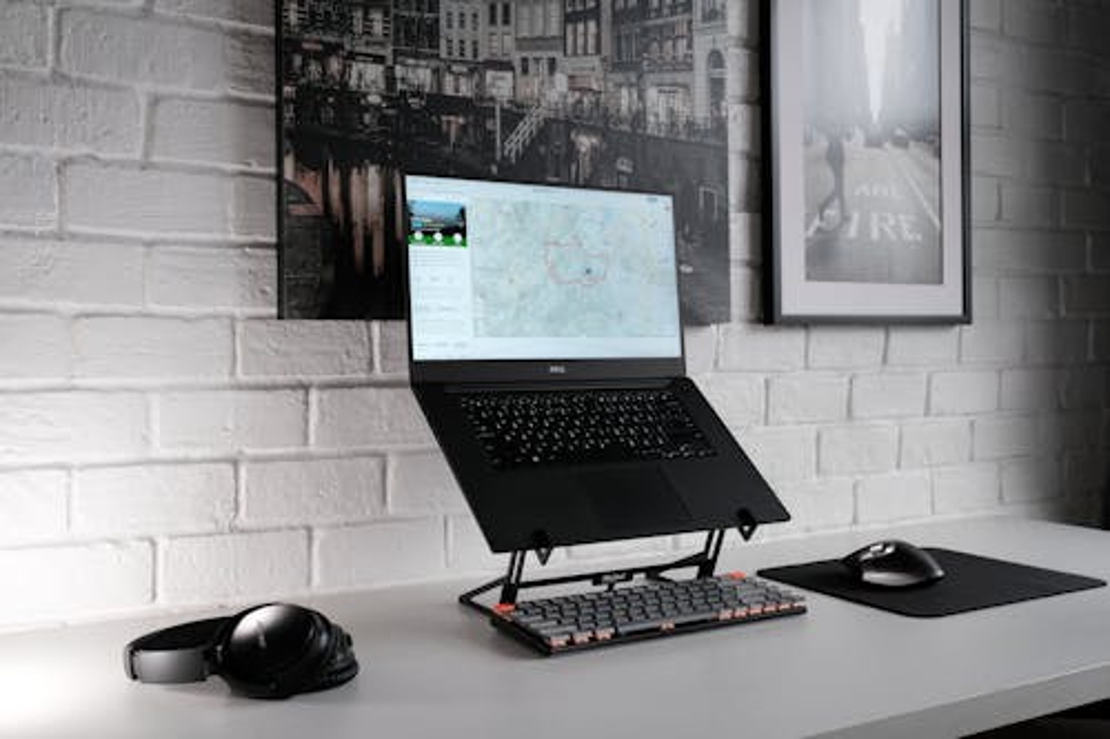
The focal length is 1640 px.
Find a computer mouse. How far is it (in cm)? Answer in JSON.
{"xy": [893, 564], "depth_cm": 164.7}
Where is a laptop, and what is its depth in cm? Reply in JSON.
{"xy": [564, 367], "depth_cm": 167.2}
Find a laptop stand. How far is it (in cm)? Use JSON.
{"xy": [600, 575], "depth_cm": 159.8}
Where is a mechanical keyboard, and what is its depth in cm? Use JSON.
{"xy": [644, 611], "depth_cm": 147.0}
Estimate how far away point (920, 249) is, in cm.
215.1
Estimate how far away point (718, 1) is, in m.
1.961
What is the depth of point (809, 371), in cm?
204.8
